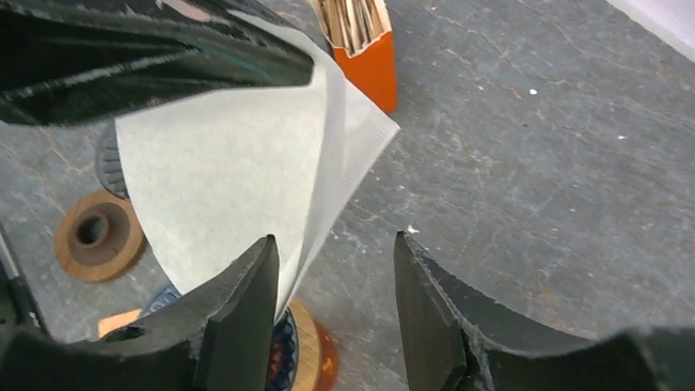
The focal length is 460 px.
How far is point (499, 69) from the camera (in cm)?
51.0
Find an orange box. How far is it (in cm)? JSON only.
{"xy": [366, 64], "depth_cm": 41.0}
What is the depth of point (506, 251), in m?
0.438
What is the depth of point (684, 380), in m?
0.031
